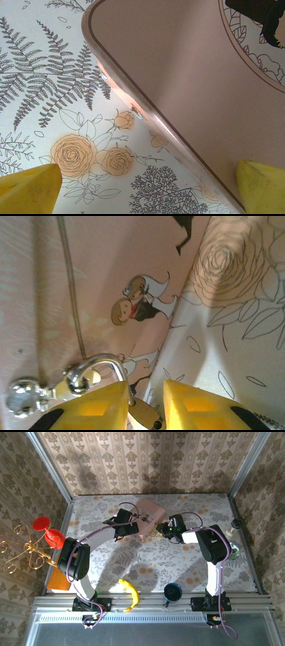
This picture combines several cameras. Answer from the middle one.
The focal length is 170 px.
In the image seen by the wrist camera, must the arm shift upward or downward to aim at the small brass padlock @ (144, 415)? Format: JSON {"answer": "down"}
